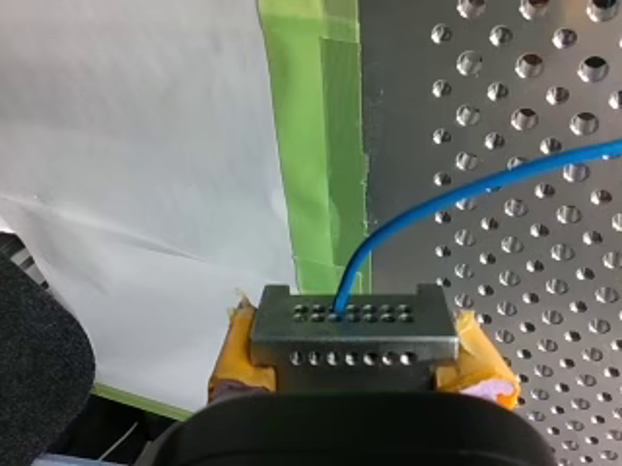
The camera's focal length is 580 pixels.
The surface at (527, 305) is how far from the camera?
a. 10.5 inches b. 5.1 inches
a

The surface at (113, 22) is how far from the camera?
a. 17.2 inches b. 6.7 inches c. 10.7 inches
c

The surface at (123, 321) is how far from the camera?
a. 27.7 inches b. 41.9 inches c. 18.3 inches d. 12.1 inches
c

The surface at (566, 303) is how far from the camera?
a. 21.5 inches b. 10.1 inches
b

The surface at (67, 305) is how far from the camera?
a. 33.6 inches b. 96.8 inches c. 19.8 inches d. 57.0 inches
c

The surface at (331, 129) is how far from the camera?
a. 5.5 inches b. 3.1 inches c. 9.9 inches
c

